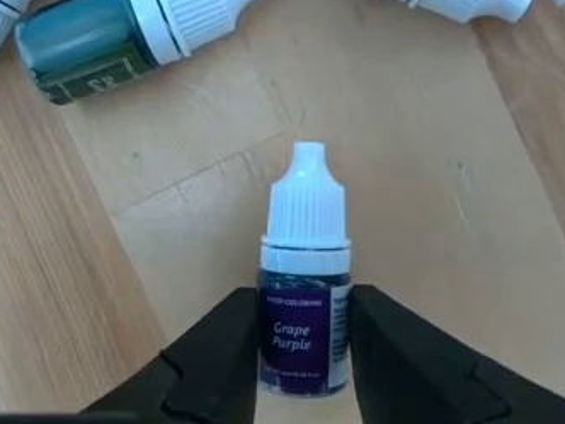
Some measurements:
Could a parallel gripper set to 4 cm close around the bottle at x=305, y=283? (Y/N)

Y

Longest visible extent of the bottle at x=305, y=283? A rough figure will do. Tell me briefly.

About 5 cm, I think.

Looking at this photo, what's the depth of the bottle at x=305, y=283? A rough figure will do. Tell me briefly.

Roughly 10 cm from the viewpoint.

